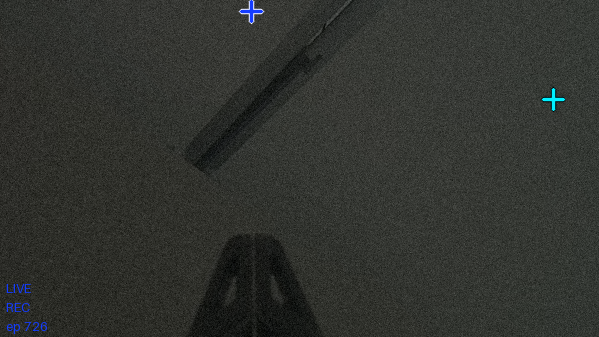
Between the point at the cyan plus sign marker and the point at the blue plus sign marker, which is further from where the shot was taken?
The point at the cyan plus sign marker is further.
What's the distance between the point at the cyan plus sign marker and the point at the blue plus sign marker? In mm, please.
Straight line: 511 mm.
